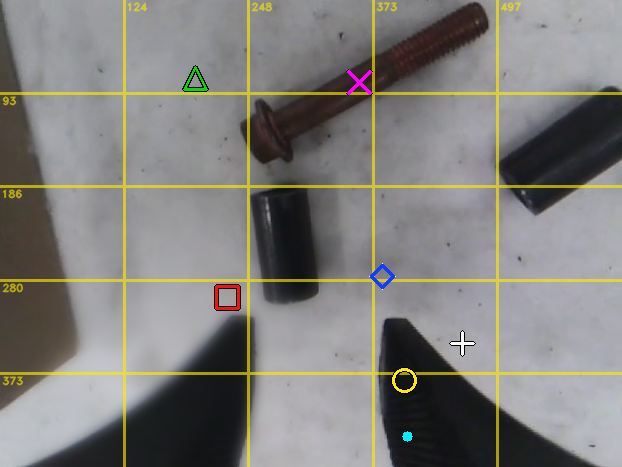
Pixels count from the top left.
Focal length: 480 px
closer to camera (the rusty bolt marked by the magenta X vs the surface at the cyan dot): surface at the cyan dot
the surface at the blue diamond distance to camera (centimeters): 15.3
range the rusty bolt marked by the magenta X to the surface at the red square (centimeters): 8.4
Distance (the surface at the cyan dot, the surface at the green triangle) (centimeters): 12.0
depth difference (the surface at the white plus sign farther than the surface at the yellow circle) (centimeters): 5.7
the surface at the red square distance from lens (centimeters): 16.6
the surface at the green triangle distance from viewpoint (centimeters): 15.5
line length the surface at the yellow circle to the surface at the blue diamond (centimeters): 6.0
